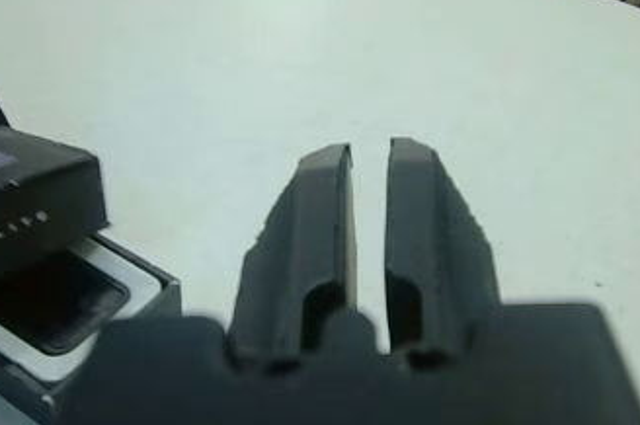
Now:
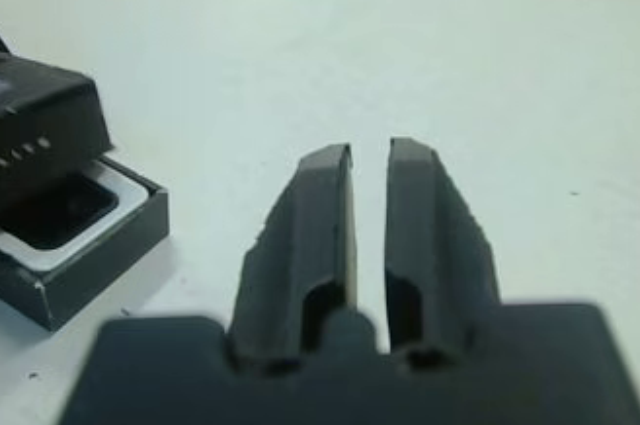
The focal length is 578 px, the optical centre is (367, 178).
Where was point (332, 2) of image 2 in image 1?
[344, 73]
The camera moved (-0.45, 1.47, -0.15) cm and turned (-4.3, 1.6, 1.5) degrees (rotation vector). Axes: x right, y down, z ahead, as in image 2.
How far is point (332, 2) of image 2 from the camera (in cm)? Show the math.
Match in image 1: (344, 73)
Lens distortion: small
Without the rotation = (344, 73) rotated by (4.3, -1.6, -1.5) degrees = (324, 28)
Disparity in y = 28 - 2 = 26 px
Pixels from centre = 28 - 178 = -150 px
Depth = (focal length * move down - pixels from centre * move ahead) / disparity = (578 * 1.47 - (-150) * (-0.15)) / 26 = (849.66 - 22.5) / 26 = 827.16 / 26 = 31.8 cm
